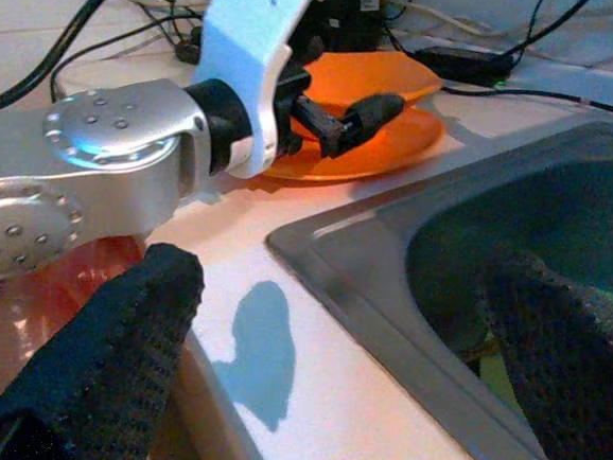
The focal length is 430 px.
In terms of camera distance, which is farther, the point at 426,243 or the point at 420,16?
the point at 420,16

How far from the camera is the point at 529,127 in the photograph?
0.45 metres

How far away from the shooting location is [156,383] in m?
0.08

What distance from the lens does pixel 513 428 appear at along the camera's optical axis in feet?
0.56

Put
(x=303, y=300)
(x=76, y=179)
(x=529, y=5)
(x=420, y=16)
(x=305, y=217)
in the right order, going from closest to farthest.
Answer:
(x=76, y=179)
(x=303, y=300)
(x=305, y=217)
(x=529, y=5)
(x=420, y=16)

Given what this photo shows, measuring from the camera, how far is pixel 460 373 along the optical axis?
0.20m

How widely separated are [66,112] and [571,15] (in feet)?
1.58

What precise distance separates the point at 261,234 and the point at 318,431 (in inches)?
5.79

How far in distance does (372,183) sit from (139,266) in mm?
279

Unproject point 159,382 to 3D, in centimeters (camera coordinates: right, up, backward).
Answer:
(-2.7, -2.8, -7.9)

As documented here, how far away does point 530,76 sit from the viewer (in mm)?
549

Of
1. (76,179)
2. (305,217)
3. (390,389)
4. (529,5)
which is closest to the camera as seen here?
(76,179)

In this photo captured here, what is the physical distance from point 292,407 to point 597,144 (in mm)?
400

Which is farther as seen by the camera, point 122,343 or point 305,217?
point 305,217

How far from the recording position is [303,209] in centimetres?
31.9

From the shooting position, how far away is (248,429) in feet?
0.59

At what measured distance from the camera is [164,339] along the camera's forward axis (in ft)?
0.27

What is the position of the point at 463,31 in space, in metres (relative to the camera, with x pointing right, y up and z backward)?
(0.231, 0.292, -0.615)

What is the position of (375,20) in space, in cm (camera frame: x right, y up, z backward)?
(11.8, 35.7, -71.8)

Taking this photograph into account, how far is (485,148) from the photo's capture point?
40.6 cm

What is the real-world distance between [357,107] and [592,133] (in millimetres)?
313

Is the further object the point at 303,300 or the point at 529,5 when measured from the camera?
the point at 529,5
